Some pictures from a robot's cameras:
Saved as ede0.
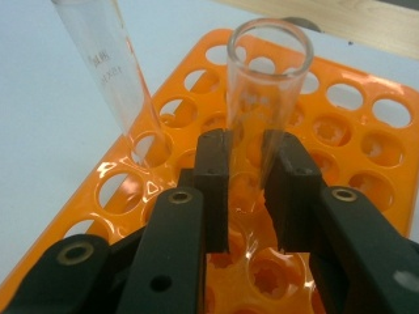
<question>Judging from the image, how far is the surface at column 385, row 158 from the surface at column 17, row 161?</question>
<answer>20.9 cm</answer>
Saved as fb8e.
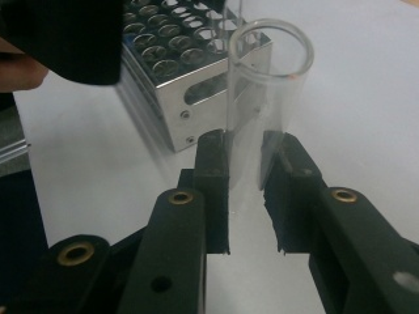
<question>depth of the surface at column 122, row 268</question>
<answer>6.6 cm</answer>
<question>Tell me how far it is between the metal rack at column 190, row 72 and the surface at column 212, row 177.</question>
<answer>15.0 cm</answer>
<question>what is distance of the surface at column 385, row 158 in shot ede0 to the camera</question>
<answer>12.1 cm</answer>
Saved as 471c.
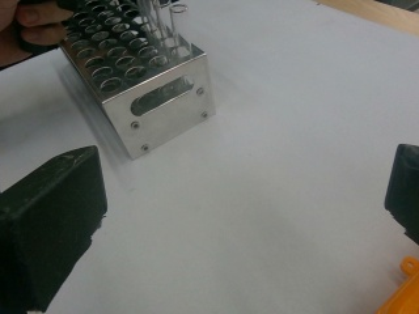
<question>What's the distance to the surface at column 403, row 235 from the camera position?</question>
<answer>19.8 cm</answer>
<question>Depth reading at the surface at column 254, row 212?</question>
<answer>23.0 cm</answer>
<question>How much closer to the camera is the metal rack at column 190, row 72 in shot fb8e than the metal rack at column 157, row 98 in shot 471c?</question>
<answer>5.5 cm</answer>
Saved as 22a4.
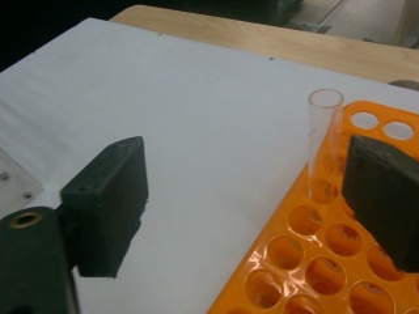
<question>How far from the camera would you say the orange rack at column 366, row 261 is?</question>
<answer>14.0 cm</answer>
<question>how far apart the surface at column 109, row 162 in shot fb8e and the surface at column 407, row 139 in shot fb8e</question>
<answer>26.6 cm</answer>
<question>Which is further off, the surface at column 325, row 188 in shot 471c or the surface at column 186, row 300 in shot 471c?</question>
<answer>the surface at column 325, row 188 in shot 471c</answer>
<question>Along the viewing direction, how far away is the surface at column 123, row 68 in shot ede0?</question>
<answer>9.1 cm</answer>
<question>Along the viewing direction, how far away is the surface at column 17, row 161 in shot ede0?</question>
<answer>18.6 cm</answer>
